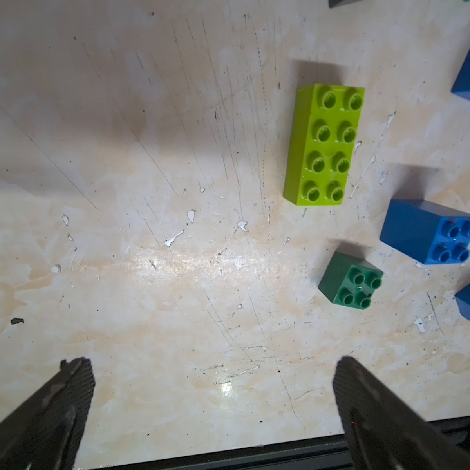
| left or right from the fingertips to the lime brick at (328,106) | right |
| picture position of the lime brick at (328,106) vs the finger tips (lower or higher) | higher |
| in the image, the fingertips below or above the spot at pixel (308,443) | above |
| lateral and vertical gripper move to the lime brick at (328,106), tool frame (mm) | 64 right and 78 up |
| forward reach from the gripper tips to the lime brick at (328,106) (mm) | 91 |
